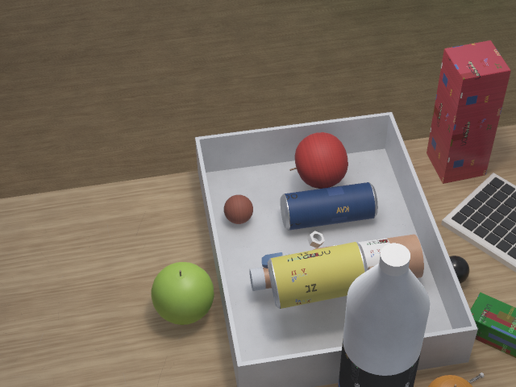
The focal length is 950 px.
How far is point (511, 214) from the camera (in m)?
1.379
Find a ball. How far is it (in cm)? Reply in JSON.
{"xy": [238, 209], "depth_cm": 135.9}
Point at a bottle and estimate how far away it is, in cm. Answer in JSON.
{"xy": [384, 324], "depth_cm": 98.0}
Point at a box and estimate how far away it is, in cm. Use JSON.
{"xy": [467, 110], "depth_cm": 133.7}
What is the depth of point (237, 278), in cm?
132.3
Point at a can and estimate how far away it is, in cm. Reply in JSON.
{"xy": [315, 274], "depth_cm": 119.7}
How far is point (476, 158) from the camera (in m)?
1.418
